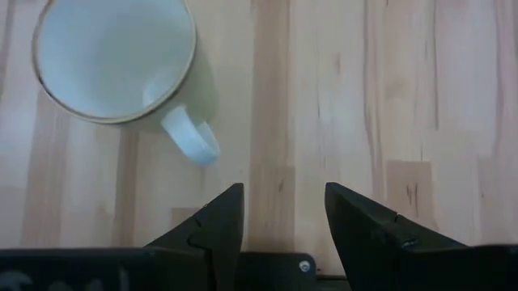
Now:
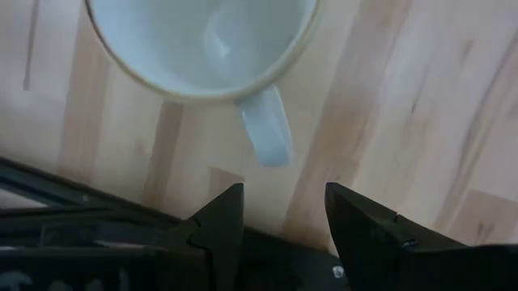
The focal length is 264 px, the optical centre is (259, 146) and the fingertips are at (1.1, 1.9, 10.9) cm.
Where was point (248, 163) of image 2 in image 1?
[202, 195]
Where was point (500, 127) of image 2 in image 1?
[385, 108]
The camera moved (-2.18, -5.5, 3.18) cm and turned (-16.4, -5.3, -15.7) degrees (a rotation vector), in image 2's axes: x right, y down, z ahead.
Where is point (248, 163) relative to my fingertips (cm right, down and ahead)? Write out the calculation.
Match in image 1: (202, 195)
Lens distortion: small
Without the rotation = (202, 195) rotated by (16.4, 5.3, 15.7) degrees = (227, 106)
Disparity in y = 106 − 163 = -57 px
Pixels from centre = 106 − 146 = -40 px
Depth = (focal length × move down − pixels from centre × move ahead) / disparity = (264 × (-5.5) − (-40) × 3.18) / (-57) = (-1452 − (-127.2)) / (-57) = -1324.8 / (-57) = 23.2 cm
Right of the camera = (x − centre x) × depth / focal length = (248 − 259) × 23.2 / 264 = -1.0 cm
Down from the camera = (y − centre y) × depth / focal length = (163 − 146) × 23.2 / 264 = 1.5 cm
From the fingertips = (right, down, depth) − fingertips = (-1.0, 1.5, 23.2) − (1.1, 1.9, 10.9) = (-2.1, -0.4, 12.3) cm
Between the fingers? no
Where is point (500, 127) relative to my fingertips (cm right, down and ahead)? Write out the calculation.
Match in image 1: (385, 108)
Lens distortion: small
Without the rotation = (385, 108) rotated by (16.4, 5.3, 15.7) degrees = (444, 67)
Disparity in y = 67 − 127 = -60 px
Pixels from centre = 67 − 146 = -79 px
Depth = (focal length × move down − pixels from centre × move ahead) / disparity = (264 × (-5.5) − (-79) × 3.18) / (-60) = (-1452 − (-251.22)) / (-60) = -1200.78 / (-60) = 20.0 cm
Right of the camera ≈ 18.6 cm
Down from the camera ≈ -1.5 cm
From the fingertips = (right, down, depth) − fingertips = (18.6, -1.5, 20.0) − (1.1, 1.9, 10.9) = (17.5, -3.4, 9.1) cm
Between the fingers? no
